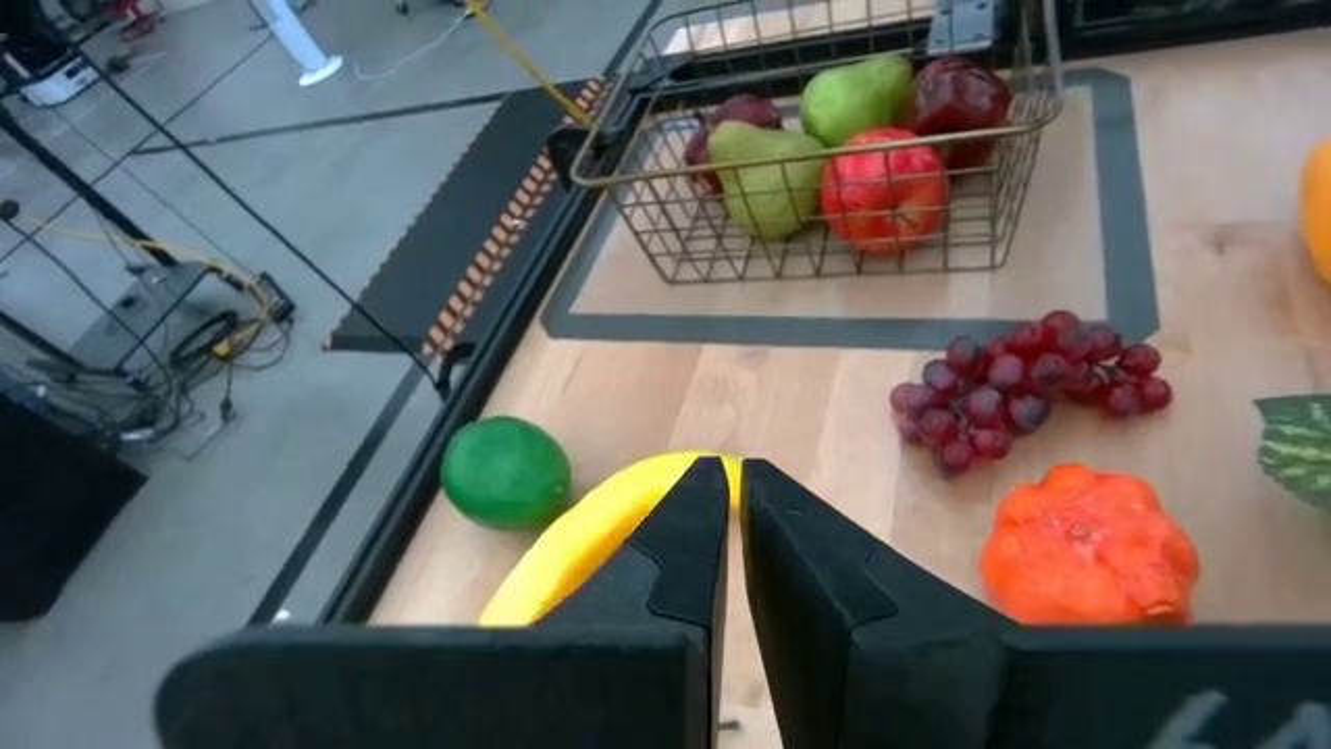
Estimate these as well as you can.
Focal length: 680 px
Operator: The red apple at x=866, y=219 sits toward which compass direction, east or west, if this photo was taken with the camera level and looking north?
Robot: east
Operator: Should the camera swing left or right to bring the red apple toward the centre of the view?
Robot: right
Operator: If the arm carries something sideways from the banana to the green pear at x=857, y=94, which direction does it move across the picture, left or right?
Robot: right
